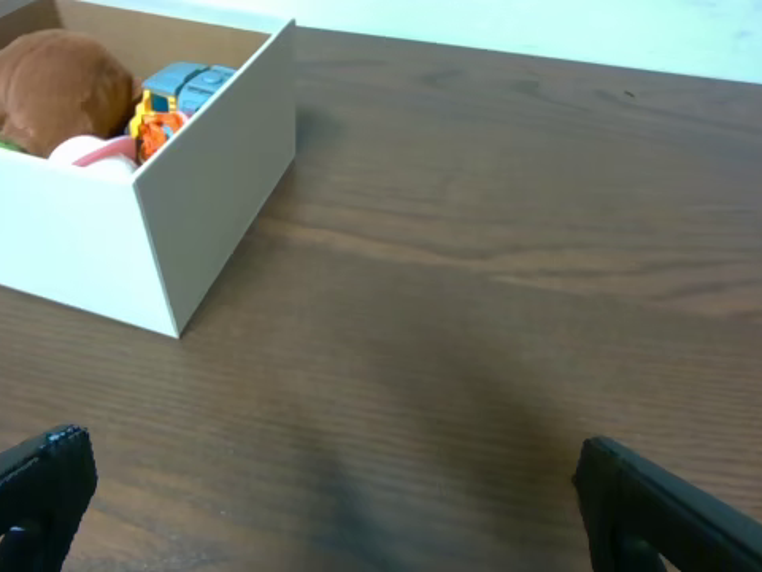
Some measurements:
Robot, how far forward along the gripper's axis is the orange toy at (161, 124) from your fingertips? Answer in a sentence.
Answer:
The gripper's remaining advance to be level with the orange toy at (161, 124) is 25.2 cm.
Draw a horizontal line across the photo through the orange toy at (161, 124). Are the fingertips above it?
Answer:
No.
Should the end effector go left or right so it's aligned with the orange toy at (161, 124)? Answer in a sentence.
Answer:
The orange toy at (161, 124) lies to the gripper's left.
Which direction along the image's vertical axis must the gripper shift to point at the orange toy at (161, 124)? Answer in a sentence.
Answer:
As shown by the wrist cam, the gripper reaches the orange toy at (161, 124) in aim by moving up.
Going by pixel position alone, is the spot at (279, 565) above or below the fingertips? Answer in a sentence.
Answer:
The spot at (279, 565) appears below the fingertips in the frame.
